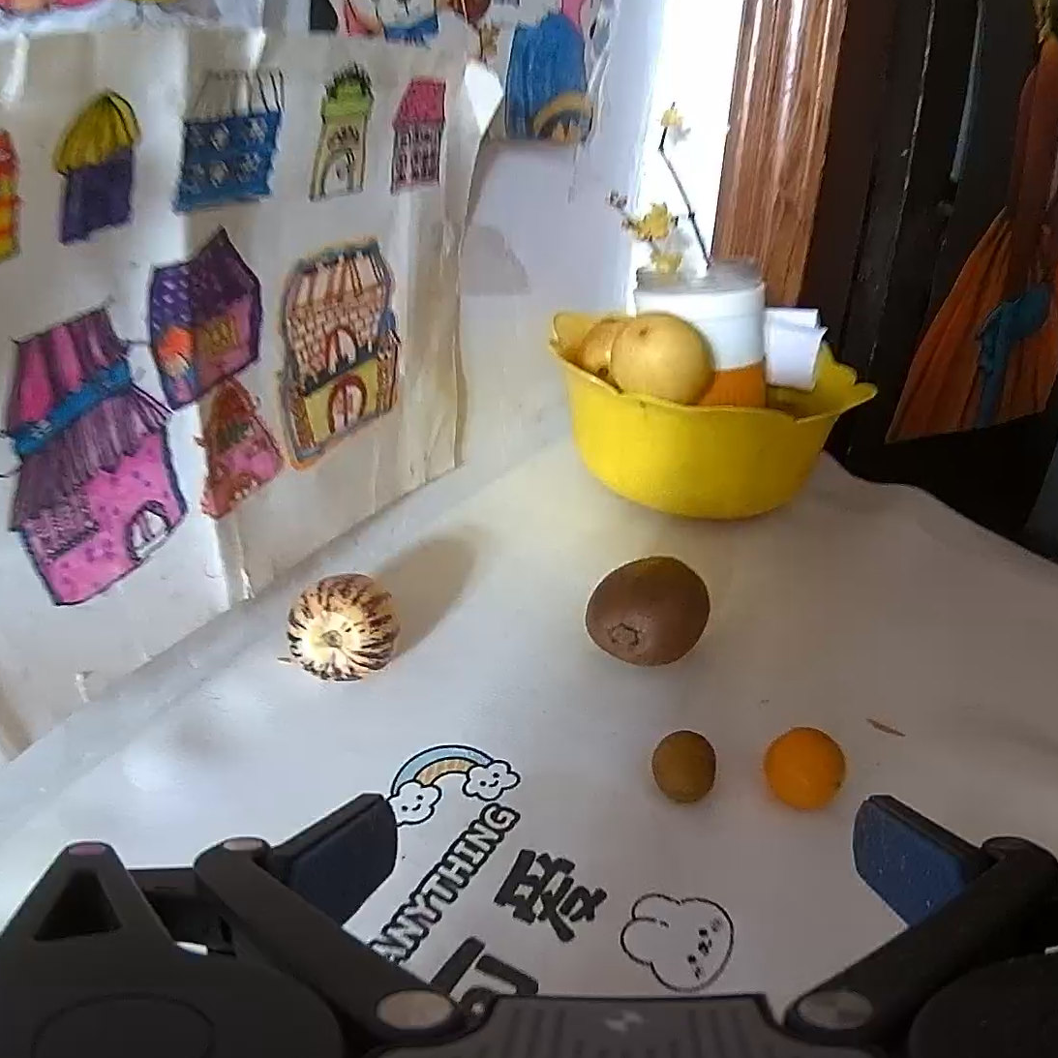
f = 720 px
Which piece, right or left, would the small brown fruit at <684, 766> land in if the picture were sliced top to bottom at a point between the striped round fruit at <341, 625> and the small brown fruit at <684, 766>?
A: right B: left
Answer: A
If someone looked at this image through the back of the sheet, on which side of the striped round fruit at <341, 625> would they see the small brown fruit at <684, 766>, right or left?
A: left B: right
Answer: A
